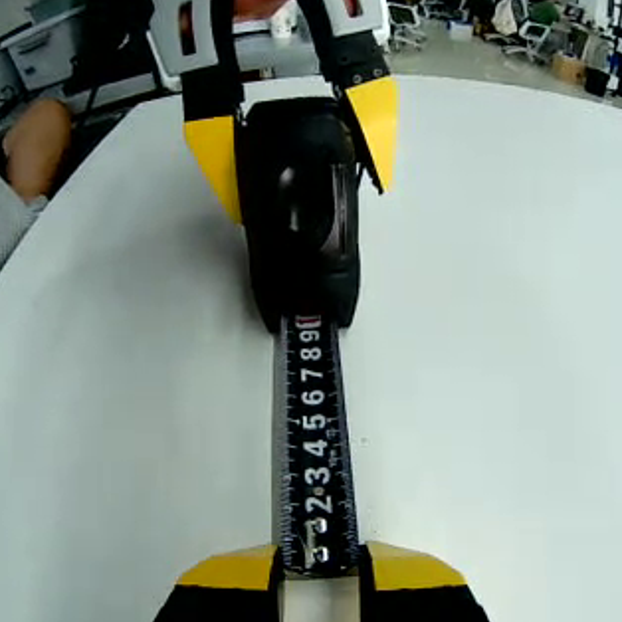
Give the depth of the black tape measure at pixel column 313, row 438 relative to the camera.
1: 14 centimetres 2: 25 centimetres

1

